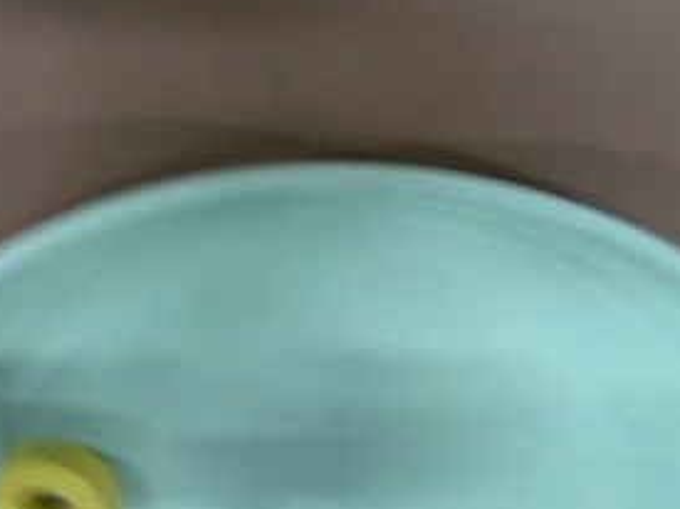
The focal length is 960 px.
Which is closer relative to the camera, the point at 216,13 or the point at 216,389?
the point at 216,13

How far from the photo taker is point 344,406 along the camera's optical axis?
0.183 metres

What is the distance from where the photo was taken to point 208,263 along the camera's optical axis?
0.164 metres

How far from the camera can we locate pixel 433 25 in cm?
15.4

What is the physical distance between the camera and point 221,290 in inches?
6.61

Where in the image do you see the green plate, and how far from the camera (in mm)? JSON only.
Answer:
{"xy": [503, 359], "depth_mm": 179}

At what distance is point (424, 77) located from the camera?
0.158 meters

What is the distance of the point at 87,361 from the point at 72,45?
59 millimetres

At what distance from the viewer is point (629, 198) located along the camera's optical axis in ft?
0.563

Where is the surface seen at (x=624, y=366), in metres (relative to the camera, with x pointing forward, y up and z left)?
(0.180, -0.020, -0.049)

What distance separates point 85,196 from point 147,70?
2.6 centimetres

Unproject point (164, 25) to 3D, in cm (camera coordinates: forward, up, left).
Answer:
(15.0, 3.7, 2.8)

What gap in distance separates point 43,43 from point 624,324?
0.109 m

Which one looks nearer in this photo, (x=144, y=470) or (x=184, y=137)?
(x=184, y=137)

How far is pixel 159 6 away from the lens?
14.8 centimetres

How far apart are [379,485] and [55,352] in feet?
0.226

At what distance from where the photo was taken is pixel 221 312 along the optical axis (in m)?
0.170

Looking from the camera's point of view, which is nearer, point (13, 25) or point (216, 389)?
point (13, 25)
